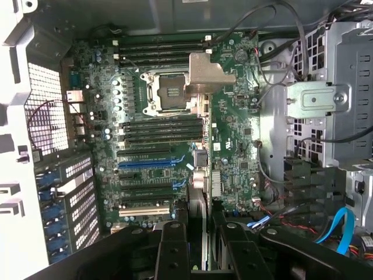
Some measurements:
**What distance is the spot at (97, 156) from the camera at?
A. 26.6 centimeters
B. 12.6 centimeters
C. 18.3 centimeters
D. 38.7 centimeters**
D.

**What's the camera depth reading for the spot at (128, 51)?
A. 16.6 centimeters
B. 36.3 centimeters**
B.

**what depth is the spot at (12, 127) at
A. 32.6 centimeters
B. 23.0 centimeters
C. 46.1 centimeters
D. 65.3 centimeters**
B.

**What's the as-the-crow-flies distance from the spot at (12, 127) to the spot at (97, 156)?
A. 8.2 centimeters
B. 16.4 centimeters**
B.

